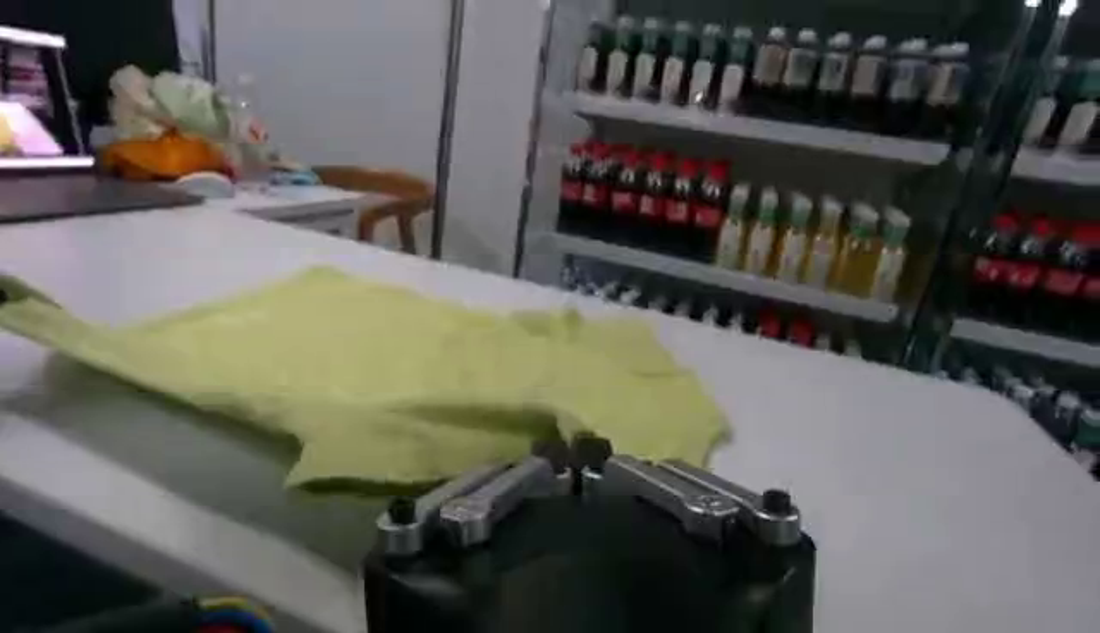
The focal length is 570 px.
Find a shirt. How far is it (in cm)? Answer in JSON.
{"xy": [378, 370], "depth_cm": 49.3}
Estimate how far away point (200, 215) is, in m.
0.921
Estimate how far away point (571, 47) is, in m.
1.451
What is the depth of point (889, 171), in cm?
152.8
